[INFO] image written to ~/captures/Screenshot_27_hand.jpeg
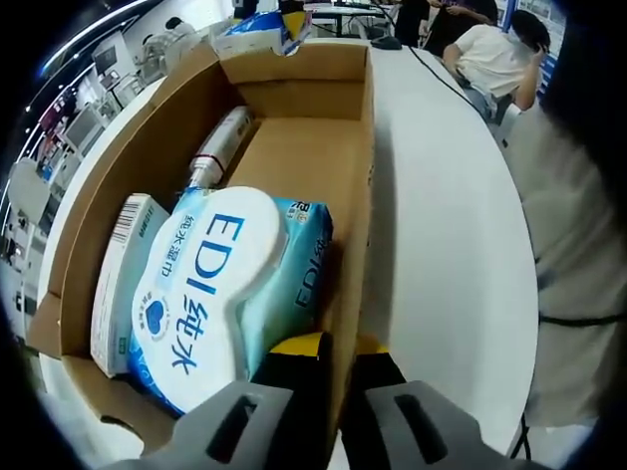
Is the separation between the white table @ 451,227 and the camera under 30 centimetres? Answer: Yes.
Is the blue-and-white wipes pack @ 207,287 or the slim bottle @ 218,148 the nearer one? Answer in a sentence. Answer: The closer one is the blue-and-white wipes pack.
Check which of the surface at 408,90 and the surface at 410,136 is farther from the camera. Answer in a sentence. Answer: I think the surface at 408,90.
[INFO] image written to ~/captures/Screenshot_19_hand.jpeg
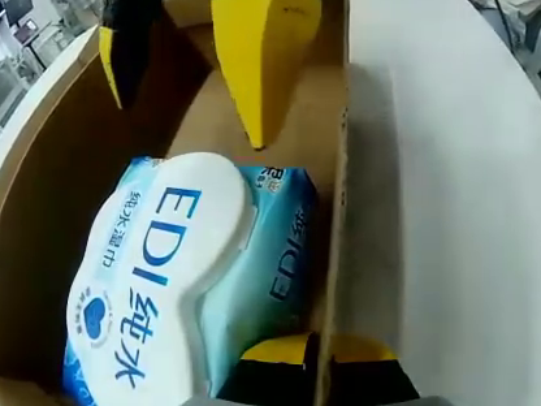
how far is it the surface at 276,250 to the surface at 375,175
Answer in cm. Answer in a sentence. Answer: The distance is about 8.6 centimetres.
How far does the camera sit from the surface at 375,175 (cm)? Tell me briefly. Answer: Somewhere near 15.1 centimetres.
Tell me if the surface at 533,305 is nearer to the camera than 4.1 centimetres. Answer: No.
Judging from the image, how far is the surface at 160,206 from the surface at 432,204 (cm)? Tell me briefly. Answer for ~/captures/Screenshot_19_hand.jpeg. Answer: Close to 13.6 centimetres.
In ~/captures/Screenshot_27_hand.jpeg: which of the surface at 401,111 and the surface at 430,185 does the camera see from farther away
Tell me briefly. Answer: The surface at 401,111.
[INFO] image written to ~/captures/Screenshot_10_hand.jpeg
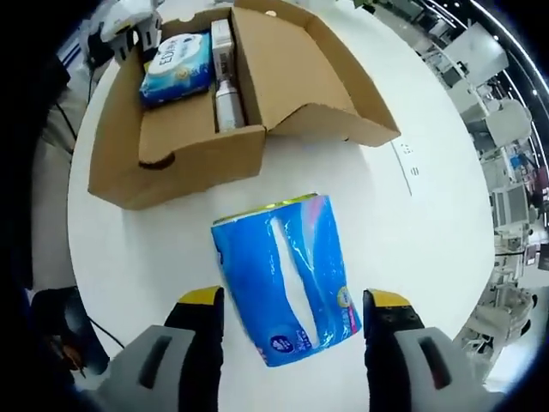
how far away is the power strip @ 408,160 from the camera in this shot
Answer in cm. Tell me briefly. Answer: Somewhere near 25.6 centimetres.
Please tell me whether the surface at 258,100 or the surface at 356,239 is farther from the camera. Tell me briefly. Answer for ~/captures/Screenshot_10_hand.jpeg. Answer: the surface at 356,239
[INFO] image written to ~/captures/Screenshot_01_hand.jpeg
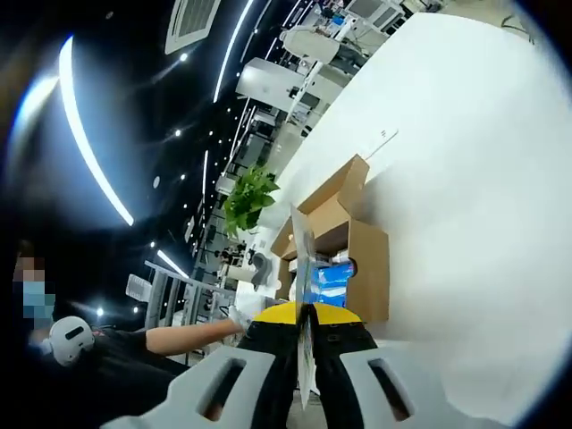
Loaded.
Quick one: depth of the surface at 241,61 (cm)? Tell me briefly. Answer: Maybe 384.7 centimetres.
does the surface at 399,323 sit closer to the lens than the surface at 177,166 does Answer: Yes.
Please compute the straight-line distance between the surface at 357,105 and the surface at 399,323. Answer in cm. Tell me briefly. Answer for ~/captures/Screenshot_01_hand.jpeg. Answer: approx 68.5 centimetres
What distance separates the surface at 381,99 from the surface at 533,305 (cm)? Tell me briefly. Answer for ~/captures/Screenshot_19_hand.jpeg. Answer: Somewhere around 17.2 centimetres.
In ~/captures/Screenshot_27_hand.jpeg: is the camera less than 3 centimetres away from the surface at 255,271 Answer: No.
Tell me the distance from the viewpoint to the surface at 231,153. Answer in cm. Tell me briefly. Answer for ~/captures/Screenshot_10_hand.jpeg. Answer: Around 12.2 centimetres.
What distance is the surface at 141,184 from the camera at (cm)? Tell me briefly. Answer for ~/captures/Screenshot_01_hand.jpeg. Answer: 224.4 centimetres, roughly.
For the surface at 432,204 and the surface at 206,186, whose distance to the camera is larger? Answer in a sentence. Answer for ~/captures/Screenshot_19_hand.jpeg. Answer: I think the surface at 432,204.
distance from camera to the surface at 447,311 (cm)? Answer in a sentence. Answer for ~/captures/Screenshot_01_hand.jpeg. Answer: It's 16.0 centimetres away.
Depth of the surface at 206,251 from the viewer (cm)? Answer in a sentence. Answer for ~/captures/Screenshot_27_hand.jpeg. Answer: It's 8.4 centimetres away.
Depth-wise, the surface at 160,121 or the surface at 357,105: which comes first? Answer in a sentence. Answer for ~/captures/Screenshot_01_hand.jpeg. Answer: The surface at 357,105 is closest.
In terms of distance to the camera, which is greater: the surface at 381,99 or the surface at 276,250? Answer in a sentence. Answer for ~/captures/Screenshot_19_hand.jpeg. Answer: It's the surface at 381,99.
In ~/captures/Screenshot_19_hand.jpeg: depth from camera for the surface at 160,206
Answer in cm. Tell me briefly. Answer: 9.8 centimetres or so.
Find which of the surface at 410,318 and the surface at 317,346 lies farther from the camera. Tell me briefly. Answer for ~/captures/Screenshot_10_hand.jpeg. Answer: Probably the surface at 317,346.
